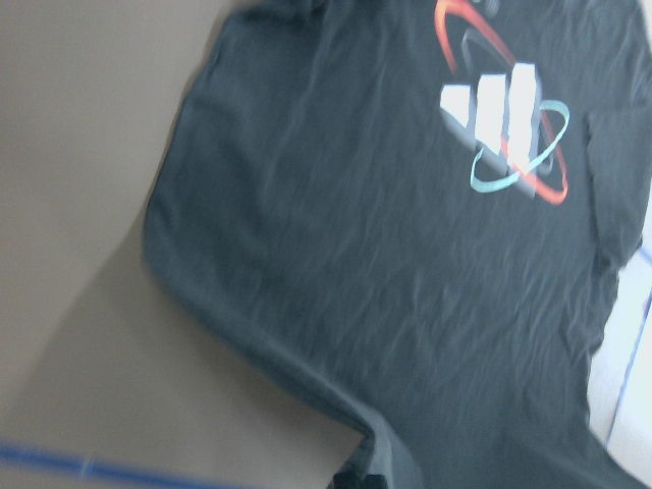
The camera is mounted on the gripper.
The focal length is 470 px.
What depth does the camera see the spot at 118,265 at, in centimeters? 29.4cm
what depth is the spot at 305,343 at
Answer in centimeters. 36.2cm
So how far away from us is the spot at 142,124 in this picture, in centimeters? 29.3cm
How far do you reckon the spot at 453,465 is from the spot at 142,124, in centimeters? 40.9cm
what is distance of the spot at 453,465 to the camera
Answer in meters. 0.461m
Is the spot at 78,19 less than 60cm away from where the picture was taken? yes
